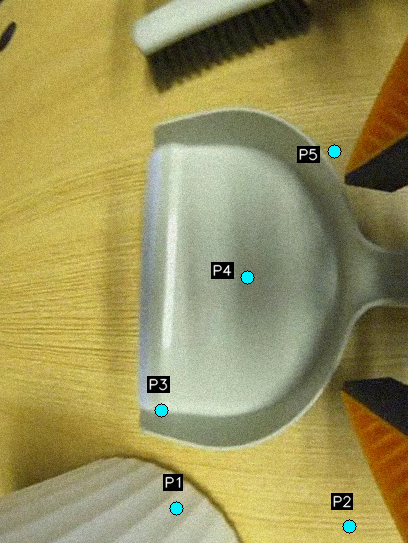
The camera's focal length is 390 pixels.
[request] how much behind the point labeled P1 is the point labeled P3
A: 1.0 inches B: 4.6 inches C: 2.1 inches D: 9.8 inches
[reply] A
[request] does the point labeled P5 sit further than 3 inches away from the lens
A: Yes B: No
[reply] A
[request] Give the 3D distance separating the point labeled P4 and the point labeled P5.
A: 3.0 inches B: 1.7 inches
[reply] A
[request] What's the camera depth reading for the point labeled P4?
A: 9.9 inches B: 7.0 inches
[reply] B
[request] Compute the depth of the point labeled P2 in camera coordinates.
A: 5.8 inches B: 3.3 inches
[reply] A
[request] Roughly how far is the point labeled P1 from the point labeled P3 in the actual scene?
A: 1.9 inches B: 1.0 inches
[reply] A
